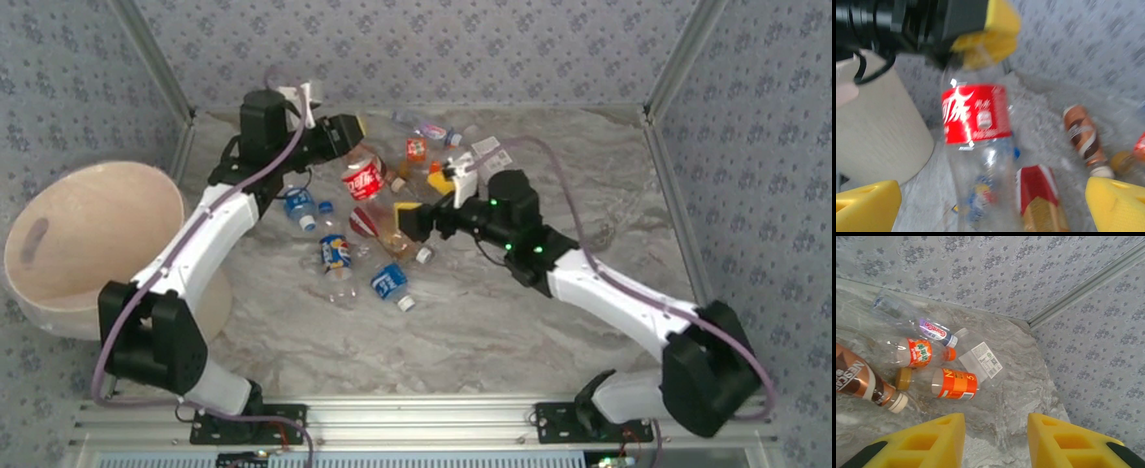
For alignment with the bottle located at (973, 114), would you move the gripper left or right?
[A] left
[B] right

[A]

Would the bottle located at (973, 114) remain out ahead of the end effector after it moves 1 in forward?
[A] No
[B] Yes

[B]

